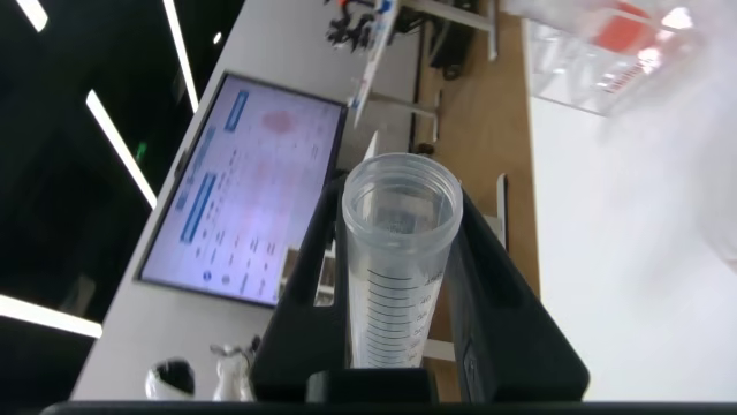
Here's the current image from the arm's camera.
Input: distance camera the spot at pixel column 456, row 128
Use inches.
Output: Around 108.4 in.
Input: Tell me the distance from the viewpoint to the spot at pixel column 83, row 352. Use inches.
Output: It's roughly 202.6 in from the lens.
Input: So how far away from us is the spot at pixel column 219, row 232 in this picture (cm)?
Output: It's 276.1 cm away.
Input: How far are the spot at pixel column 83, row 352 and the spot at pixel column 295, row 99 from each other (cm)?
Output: The distance is about 480.1 cm.
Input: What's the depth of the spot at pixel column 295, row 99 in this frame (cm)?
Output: It's roughly 336.1 cm from the lens.
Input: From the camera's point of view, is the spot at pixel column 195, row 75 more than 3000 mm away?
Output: yes
